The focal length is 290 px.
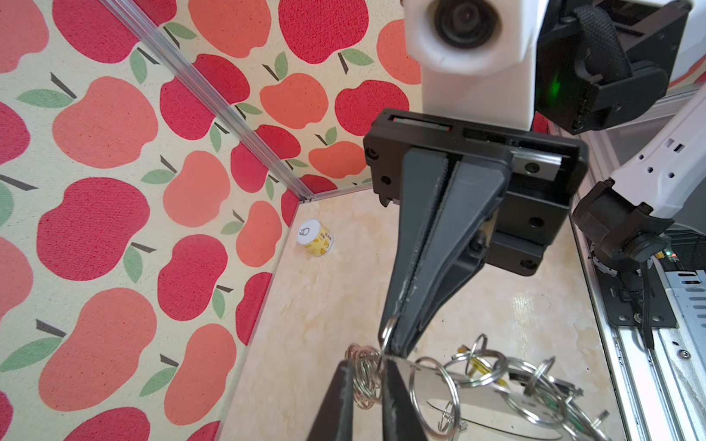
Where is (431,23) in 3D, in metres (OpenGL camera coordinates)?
(0.024, 0.057, -0.086)

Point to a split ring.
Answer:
(365, 387)

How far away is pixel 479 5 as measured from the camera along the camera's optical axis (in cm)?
7.7

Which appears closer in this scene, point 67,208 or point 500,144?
point 500,144

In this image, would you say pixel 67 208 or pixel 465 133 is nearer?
pixel 465 133

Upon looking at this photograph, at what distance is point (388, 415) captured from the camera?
0.071m

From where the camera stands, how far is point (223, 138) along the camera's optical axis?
0.798 m

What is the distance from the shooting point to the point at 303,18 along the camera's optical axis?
55.5cm

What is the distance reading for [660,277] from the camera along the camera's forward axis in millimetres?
393

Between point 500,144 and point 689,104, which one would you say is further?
point 689,104

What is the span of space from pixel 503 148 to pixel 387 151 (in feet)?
0.176

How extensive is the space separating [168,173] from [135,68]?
218mm

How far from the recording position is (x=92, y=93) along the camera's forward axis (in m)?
0.573

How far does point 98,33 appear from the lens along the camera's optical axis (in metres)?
0.586

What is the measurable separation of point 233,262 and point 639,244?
2.613 ft

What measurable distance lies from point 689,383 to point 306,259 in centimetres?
70.8

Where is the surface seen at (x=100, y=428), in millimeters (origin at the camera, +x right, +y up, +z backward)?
(-435, -335, -534)

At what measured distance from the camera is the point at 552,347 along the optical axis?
16.51 inches
